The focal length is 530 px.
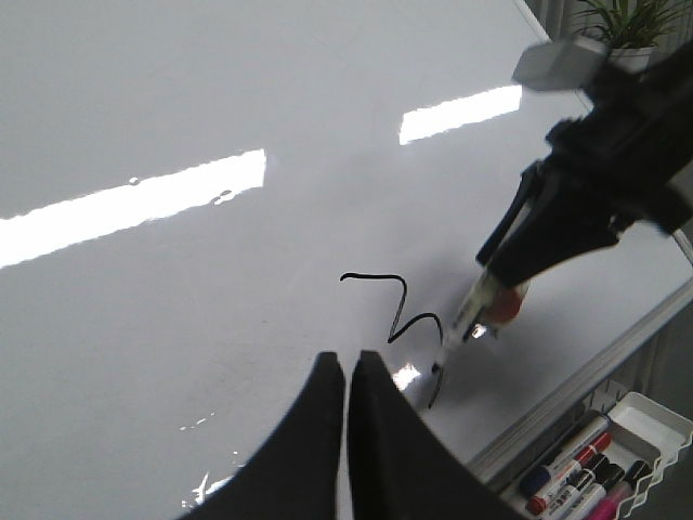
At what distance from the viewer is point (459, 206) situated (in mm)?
478

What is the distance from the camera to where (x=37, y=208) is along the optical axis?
314 millimetres

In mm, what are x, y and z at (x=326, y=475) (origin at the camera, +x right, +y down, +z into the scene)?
(-3, 30, 69)

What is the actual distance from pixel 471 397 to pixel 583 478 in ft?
0.772

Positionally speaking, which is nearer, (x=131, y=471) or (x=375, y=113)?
(x=131, y=471)

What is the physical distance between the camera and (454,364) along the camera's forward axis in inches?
15.99

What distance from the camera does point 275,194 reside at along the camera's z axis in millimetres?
393

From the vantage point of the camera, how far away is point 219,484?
11.84 inches

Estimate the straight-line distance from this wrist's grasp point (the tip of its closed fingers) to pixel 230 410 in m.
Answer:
0.224

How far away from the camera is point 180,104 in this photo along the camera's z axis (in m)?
0.386

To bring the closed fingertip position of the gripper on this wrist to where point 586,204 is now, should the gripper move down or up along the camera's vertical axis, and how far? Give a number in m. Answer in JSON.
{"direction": "up", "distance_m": 0.052}

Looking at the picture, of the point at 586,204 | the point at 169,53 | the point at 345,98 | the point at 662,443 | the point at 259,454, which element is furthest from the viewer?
the point at 662,443

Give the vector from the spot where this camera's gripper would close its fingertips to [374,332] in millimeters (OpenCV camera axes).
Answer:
(20, 34, 268)

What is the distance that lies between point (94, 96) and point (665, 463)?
66.5cm

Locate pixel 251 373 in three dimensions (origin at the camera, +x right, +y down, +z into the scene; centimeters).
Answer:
(-5.9, 8.4, 33.3)

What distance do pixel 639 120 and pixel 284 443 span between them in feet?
0.912

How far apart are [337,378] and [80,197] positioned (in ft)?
0.935

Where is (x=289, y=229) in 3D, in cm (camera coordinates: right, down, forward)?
(-4.2, -0.7, 38.7)

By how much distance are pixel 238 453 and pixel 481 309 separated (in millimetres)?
171

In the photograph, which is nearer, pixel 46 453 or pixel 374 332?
pixel 46 453

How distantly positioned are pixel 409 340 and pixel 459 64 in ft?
1.021

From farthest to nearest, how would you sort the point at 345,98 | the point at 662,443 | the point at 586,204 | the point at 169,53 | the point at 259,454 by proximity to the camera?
the point at 662,443 → the point at 345,98 → the point at 169,53 → the point at 586,204 → the point at 259,454

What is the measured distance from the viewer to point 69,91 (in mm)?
352

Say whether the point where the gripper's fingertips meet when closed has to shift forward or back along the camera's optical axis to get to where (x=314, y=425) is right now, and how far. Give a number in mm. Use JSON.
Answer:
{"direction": "back", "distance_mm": 35}

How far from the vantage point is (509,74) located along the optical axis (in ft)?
1.939

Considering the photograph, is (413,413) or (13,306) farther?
(13,306)

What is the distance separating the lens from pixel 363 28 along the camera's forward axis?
51.0cm
